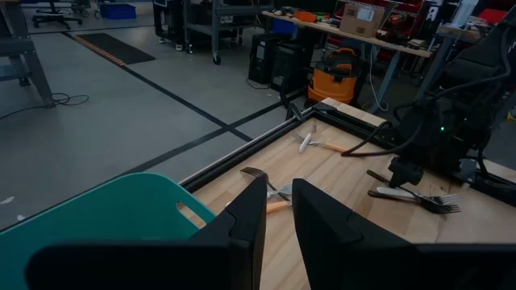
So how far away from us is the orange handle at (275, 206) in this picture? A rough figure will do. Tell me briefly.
Somewhere near 478 mm.
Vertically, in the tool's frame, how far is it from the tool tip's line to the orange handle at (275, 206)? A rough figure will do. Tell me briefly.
Go 210 mm down.
